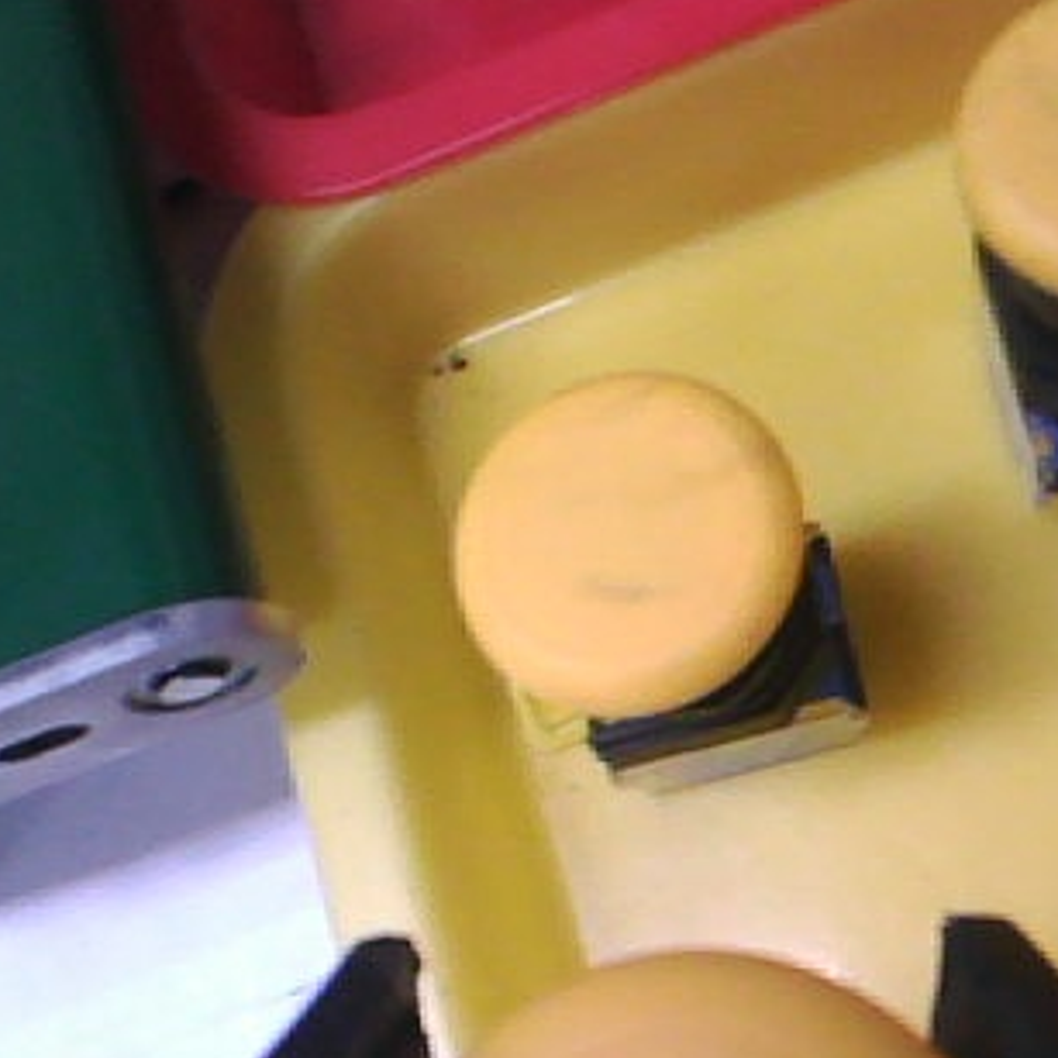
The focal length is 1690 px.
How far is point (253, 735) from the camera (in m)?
0.264
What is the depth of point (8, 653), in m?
0.196
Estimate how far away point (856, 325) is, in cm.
26.3
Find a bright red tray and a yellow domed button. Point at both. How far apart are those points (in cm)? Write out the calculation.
Bright red tray: at (318, 53), depth ≈ 29.3 cm
Yellow domed button: at (632, 525), depth ≈ 17.8 cm
Difference across the image ≈ 10.3 cm
Depth difference = 29.3 - 17.8 = 11.5 cm
Straight-line distance = √(difference across the image² + depth difference²) = √(10.3² + 11.5²) = 15.4 cm
